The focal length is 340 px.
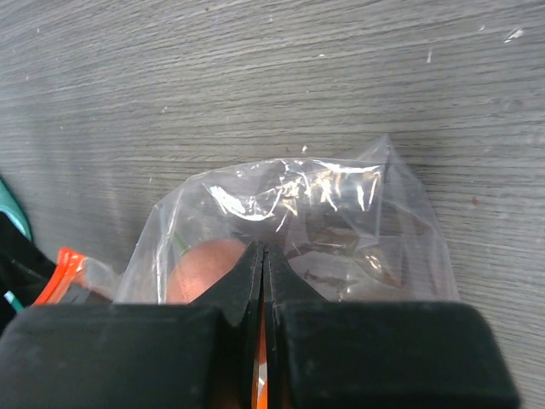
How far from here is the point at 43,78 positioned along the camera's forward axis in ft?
0.842

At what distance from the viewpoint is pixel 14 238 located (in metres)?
0.211

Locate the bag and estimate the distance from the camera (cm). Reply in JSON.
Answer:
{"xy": [341, 221], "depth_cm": 15.9}

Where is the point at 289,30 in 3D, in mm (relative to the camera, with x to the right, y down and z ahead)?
(10, -80, 149)

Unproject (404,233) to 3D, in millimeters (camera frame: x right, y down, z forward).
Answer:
(60, 11, 147)

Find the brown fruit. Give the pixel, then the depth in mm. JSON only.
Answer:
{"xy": [200, 264], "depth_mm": 159}

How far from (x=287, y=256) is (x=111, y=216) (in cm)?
15.2

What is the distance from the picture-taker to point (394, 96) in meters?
0.134

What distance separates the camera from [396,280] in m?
0.153

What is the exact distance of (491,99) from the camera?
118 mm

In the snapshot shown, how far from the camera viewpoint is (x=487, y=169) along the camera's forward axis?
0.124m

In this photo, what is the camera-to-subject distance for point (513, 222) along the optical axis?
124mm

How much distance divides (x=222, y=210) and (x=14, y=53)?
0.778ft

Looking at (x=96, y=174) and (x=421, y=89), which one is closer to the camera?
(x=421, y=89)

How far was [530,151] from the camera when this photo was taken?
116 mm

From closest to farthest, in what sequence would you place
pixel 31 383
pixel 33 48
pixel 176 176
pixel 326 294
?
pixel 31 383 < pixel 326 294 < pixel 176 176 < pixel 33 48

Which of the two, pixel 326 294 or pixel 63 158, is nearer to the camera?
pixel 326 294

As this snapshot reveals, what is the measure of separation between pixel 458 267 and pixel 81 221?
27.5 centimetres

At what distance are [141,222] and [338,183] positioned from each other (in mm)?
148
